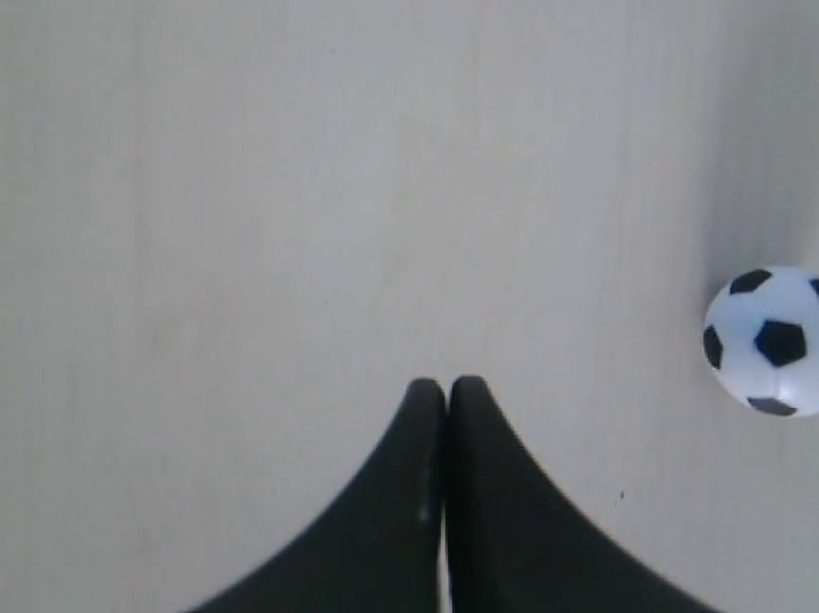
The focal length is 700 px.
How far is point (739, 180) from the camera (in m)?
0.18
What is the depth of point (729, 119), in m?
0.18
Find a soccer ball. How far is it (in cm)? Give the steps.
Pixel: (784, 340)
Edge pixels: (780, 416), (788, 266)
Size in pixels = √((788 − 780)² + (416 − 266)²) = 150 px
True size ≈ 3.3 cm
Depth = focal length × true size ÷ size in pixels = 700 × 3.3 ÷ 150 = 15.4 cm
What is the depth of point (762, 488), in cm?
18.8
